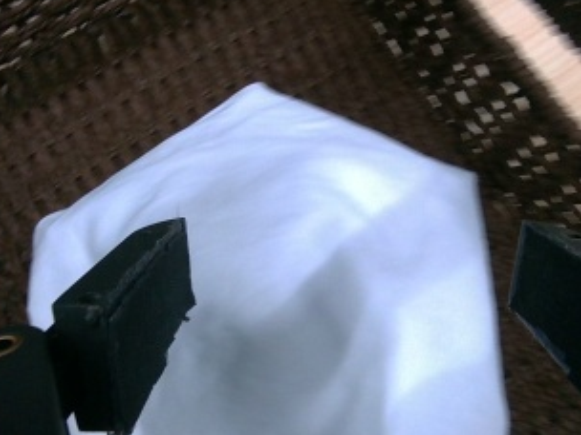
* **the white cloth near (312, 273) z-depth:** 18.0cm.
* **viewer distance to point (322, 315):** 17.7cm.
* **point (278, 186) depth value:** 19.1cm.
